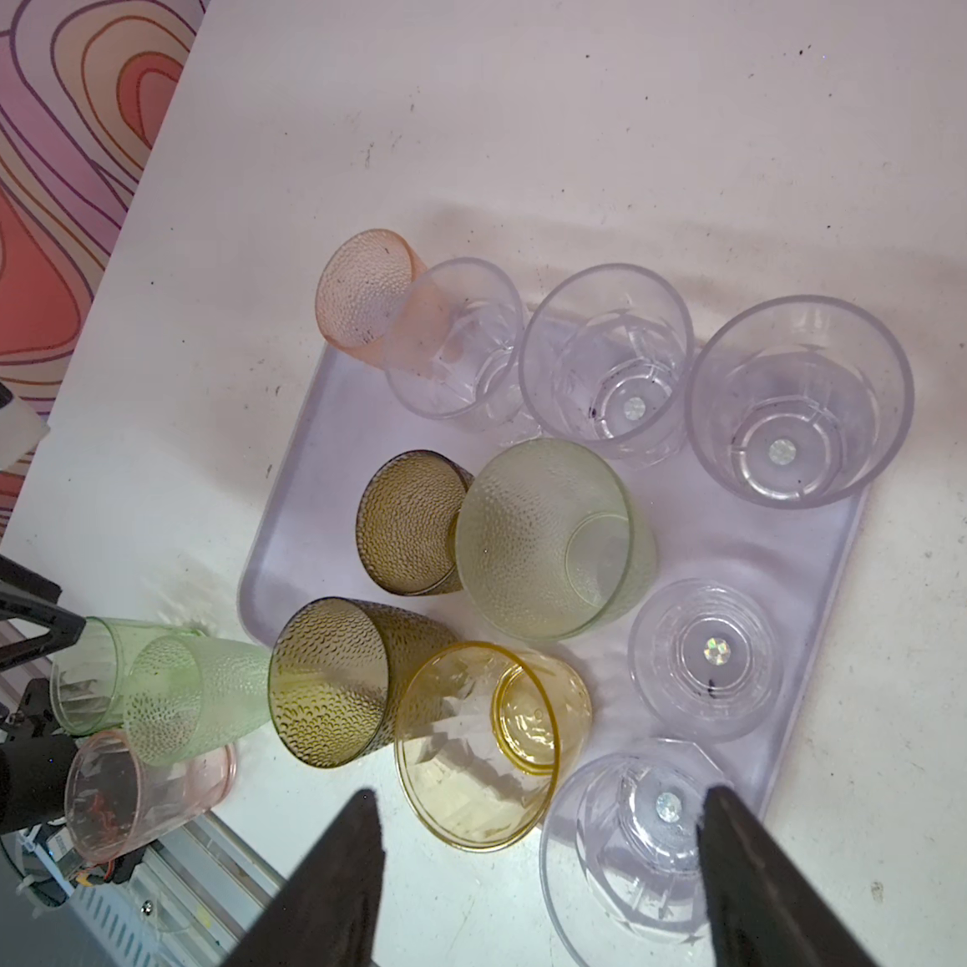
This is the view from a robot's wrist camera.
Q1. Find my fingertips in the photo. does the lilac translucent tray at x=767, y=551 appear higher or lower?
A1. The lilac translucent tray at x=767, y=551 is higher in the photo.

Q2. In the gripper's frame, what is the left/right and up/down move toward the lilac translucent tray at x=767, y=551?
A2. The gripper should go 12.9 cm to the right and 7.1 cm down.

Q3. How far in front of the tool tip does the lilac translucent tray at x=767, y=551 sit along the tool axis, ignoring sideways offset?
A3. 19.2 cm.

